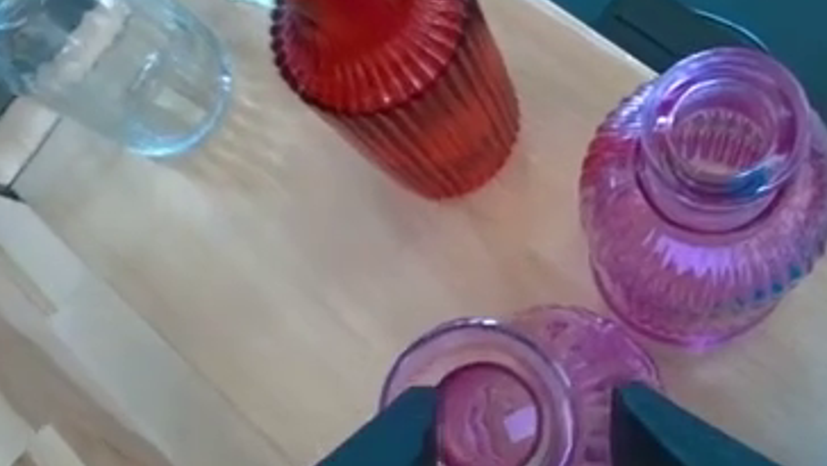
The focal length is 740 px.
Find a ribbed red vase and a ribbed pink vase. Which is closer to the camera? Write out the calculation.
Ribbed red vase: pixel (387, 57), depth ≈ 19.0 cm
Ribbed pink vase: pixel (709, 167), depth ≈ 15.2 cm
Compare the depths: 15.2 < 19.0
Answer: ribbed pink vase
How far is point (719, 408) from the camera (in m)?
0.245
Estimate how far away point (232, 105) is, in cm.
30.9
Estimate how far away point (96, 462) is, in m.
0.465
